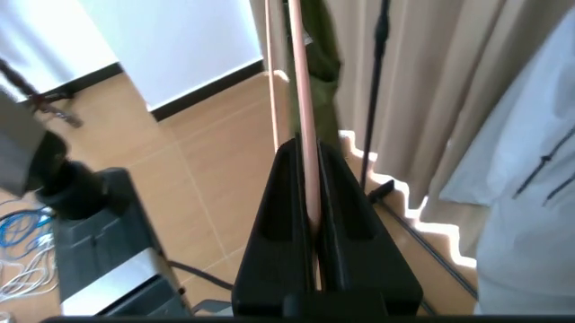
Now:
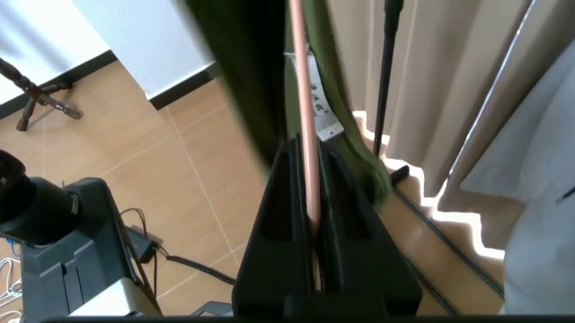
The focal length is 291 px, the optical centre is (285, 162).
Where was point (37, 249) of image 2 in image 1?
[71, 223]
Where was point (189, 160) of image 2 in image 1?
[186, 169]
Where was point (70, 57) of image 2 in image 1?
[74, 69]
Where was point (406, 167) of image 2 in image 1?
[392, 181]
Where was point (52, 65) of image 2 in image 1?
[56, 74]
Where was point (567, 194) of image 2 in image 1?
[520, 188]
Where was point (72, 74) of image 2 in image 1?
[75, 84]
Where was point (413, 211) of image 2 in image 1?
[399, 222]
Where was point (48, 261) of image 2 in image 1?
[79, 234]
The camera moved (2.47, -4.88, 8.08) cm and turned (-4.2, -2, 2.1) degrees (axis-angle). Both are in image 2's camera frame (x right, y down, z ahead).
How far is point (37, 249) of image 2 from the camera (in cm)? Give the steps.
In image 1: (71, 223)
Lens distortion: small
Without the rotation = (71, 223) rotated by (4.2, 2, -2.1) degrees = (91, 207)
Parallax in x = 91 - 37 = 54 px
Pixels from centre = 91 - 285 = -194 px
Depth = (focal length · move right - pixels from centre · move ahead) / parallax = (291 · 2.47 - (-194) · 8.08) / 54 = (718.77 - (-1567.52)) / 54 = 2286.29 / 54 = 42.3 cm
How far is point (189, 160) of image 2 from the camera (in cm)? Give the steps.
In image 1: (186, 169)
Lens distortion: small
Without the rotation = (186, 169) rotated by (4.2, 2, -2.1) degrees = (197, 151)
Parallax in y = 151 - 160 = -9 px, too small to triangulate
Depth ≈ 160.2 cm
